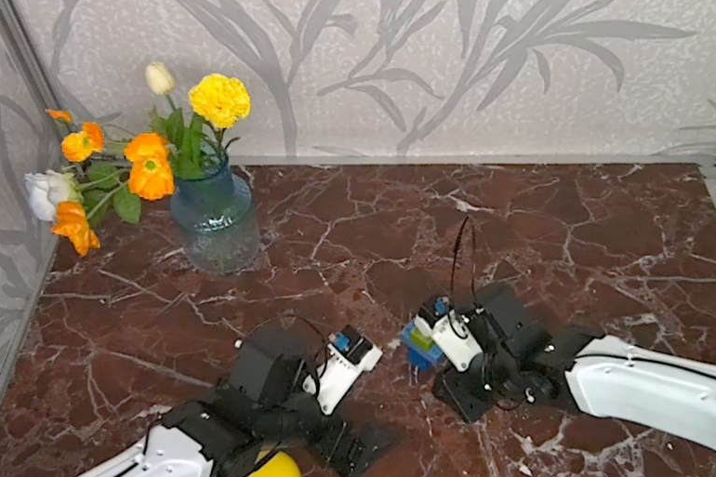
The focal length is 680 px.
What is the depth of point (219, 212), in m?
0.996
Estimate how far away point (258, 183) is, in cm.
120.6
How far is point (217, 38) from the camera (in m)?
1.084
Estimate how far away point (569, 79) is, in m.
1.158
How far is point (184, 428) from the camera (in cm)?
61.8
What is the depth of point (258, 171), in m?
1.217
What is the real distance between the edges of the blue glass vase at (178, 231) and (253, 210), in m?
0.111
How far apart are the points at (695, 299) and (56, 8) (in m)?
1.067
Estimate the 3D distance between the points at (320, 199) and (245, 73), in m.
0.245
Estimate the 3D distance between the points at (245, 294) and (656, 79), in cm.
76.8
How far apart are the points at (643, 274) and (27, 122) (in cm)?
102.4
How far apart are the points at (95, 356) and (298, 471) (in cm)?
39.0
